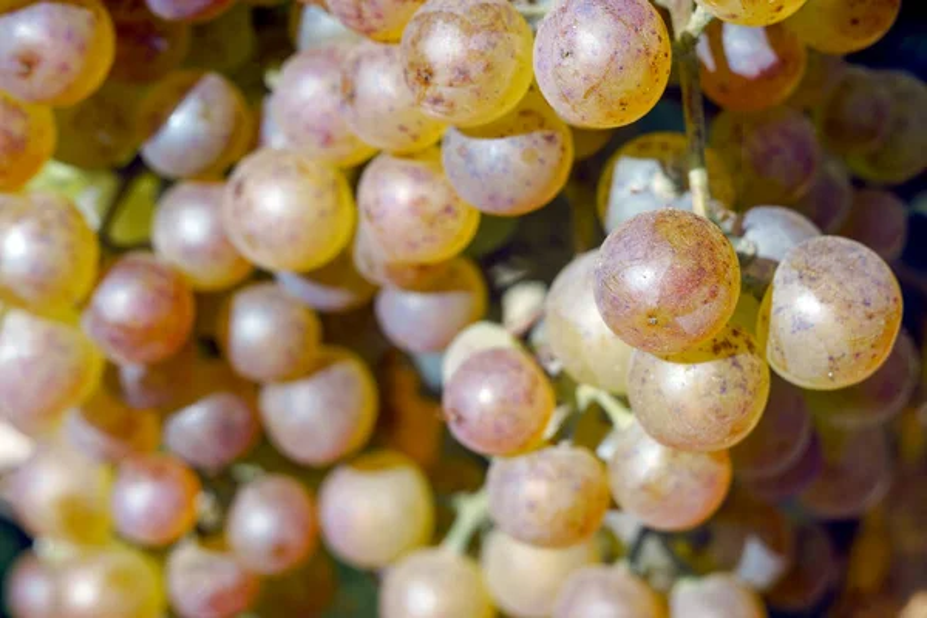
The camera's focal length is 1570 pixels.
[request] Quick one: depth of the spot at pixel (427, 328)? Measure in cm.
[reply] 22.1
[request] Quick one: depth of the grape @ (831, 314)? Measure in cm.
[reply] 16.8
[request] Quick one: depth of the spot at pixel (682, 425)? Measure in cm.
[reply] 17.3
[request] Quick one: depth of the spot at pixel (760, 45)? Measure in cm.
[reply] 18.7
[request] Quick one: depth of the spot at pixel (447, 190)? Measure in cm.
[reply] 19.7
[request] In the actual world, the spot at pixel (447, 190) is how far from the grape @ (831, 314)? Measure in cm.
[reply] 5.3
